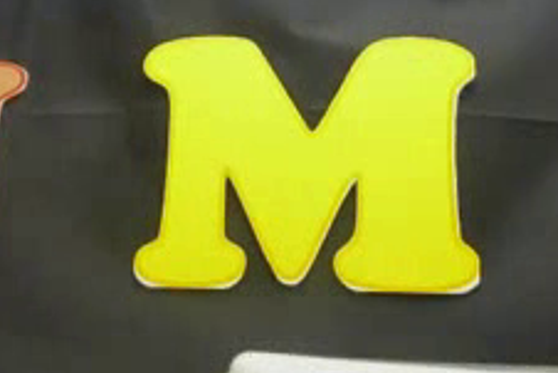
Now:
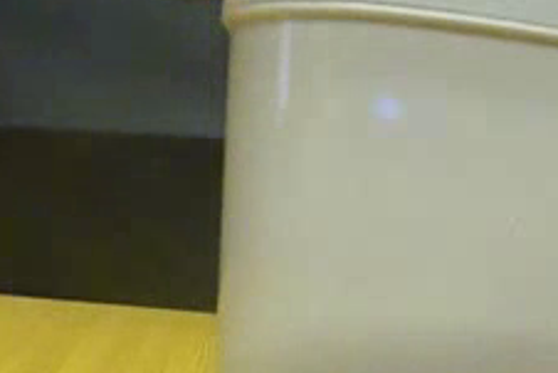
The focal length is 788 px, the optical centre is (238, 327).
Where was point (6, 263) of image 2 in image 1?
out of view
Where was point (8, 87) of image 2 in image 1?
out of view
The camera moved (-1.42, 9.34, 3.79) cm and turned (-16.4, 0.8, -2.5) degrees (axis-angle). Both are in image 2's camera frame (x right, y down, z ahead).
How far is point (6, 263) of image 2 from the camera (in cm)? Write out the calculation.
In image 1: out of view, so can't triangulate
Estimated depth ≈ 73.2 cm
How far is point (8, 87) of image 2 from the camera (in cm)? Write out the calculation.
In image 1: out of view, so can't triangulate
Estimated depth ≈ 69.0 cm
